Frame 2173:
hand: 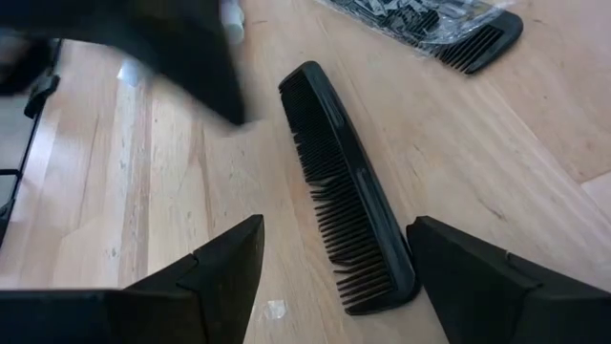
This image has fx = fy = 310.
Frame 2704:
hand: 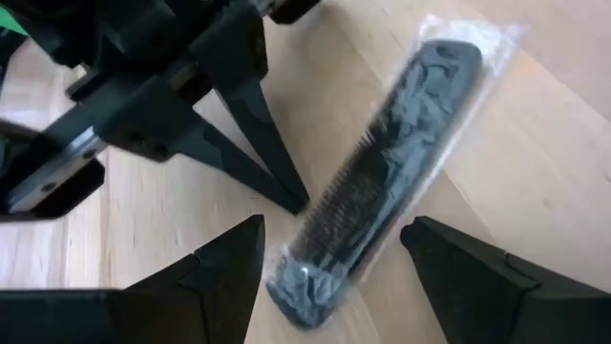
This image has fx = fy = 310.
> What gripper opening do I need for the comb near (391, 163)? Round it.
3 centimetres
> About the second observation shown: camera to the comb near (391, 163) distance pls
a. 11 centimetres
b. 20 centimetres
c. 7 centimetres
a
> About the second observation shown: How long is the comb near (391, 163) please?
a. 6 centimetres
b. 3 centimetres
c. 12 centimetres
c
